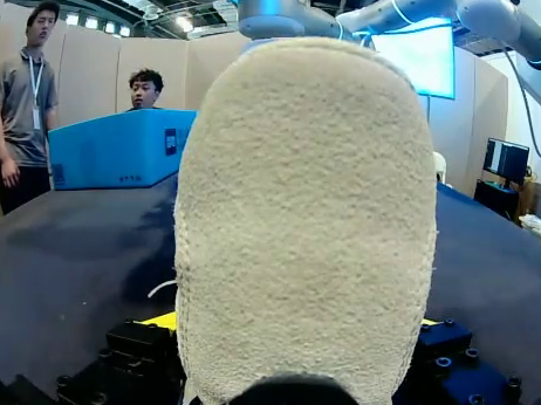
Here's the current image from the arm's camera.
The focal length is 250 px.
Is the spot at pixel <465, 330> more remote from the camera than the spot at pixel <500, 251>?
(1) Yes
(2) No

2

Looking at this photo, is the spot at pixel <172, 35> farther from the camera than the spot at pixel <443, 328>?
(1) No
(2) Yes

2

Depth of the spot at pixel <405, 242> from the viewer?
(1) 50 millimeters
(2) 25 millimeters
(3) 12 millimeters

1

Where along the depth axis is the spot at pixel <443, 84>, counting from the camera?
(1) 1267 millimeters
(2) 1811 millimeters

1

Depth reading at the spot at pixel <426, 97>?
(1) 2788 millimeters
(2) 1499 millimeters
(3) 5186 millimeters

2

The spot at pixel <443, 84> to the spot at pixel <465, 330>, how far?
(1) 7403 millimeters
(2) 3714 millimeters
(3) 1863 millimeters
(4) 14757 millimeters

3

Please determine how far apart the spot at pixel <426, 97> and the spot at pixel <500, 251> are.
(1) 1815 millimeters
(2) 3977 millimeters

1

